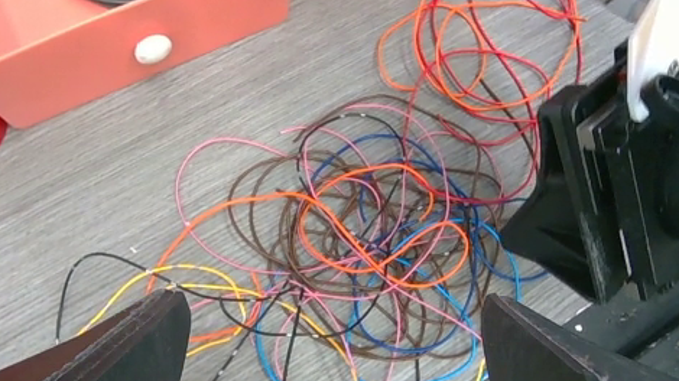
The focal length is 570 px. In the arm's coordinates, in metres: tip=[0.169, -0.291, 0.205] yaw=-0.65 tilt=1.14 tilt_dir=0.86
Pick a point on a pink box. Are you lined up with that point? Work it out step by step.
Pink box: pixel (35, 49)
Going straight down, the gripper lands at: (291, 355)
Error right in the image ≈ -0.135 m
Error up in the image ≈ 0.144 m
Image right, in the arm's axes = (cos(yaw), sin(yaw)) = (cos(-0.65), sin(-0.65)) = (0.796, -0.605)
Image up, in the arm's axes = (-sin(yaw), cos(yaw)) = (0.605, 0.796)
Move = error right × image right + error up × image up = -0.135 × (0.796, -0.605) + 0.144 × (0.605, 0.796) = (-0.020, 0.196) m
Goal = tip + move = (0.169, -0.291) + (-0.020, 0.196) = (0.149, -0.095) m
Length of the move = √((-0.020)² + 0.196²) = 0.197 m
Lined up (within 0.02 m)? 0.197 ≥ 0.02, so no
